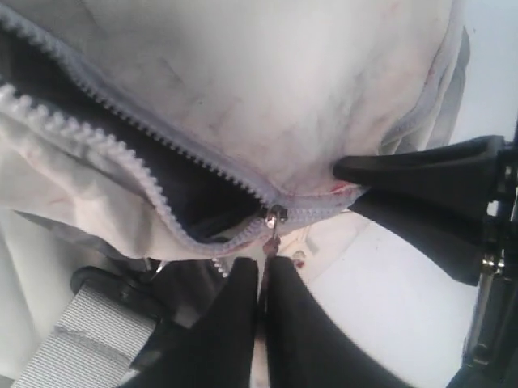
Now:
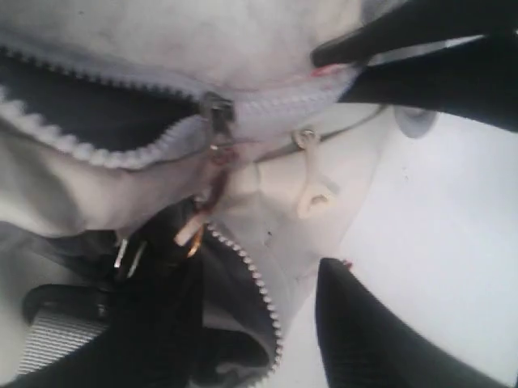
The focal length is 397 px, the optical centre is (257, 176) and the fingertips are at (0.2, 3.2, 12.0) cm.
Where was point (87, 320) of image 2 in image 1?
[112, 299]
